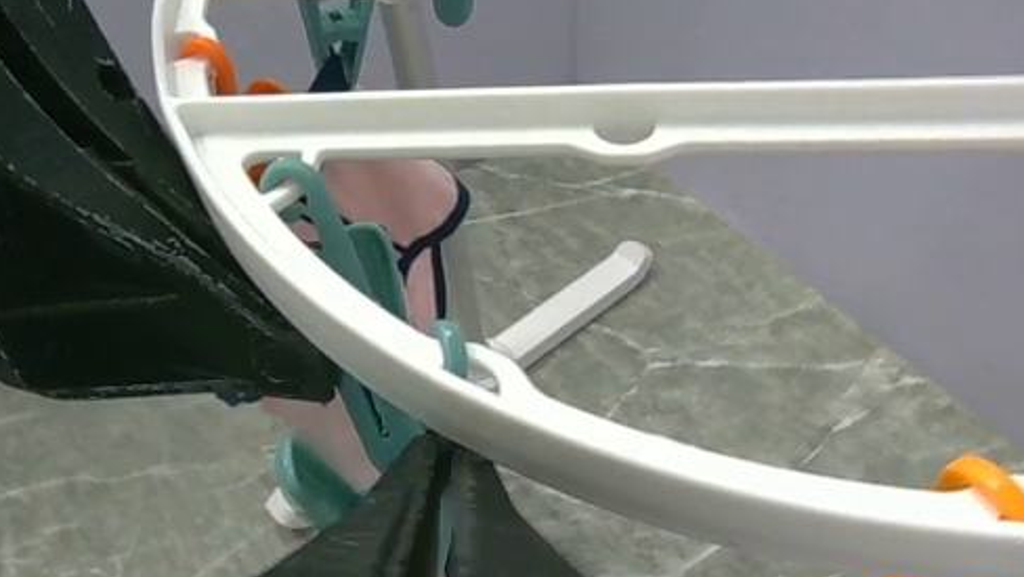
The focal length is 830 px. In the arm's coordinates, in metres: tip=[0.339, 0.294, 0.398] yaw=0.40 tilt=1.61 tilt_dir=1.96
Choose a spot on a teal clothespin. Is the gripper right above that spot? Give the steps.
Teal clothespin: at (336, 28)
Where the gripper would land: (446, 456)
Gap right in the picture ≈ -0.031 m
Gap up in the picture ≈ 0.129 m
Picture right, in the arm's axes = (cos(yaw), sin(yaw)) = (cos(0.40), sin(0.40)) = (0.921, 0.389)
Picture up, in the arm's axes = (-sin(yaw), cos(yaw)) = (-0.389, 0.921)
Move = gap right × picture right + gap up × picture up = -0.031 × (0.921, 0.389) + 0.129 × (-0.389, 0.921) = (-0.079, 0.107) m
Target = tip + move = (0.339, 0.294) + (-0.079, 0.107) = (0.260, 0.401) m
Length of the move = √((-0.079)² + 0.107²) = 0.133 m
Lined up (within 0.02 m)? 0.133 ≥ 0.02, so no
